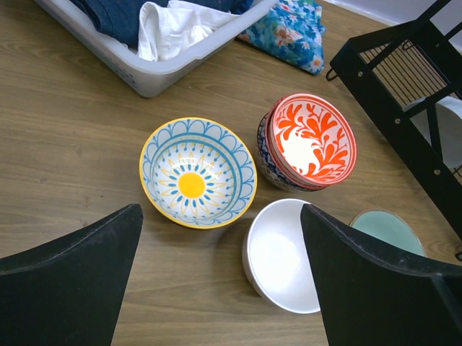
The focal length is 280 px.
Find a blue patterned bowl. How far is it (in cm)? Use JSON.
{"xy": [198, 172], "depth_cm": 33.1}
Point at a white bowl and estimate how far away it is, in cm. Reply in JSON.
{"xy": [275, 256], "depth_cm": 33.4}
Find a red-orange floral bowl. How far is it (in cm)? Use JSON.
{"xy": [312, 137], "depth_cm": 37.1}
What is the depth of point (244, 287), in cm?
32.3
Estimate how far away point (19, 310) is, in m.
0.066
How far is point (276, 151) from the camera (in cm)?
30.1
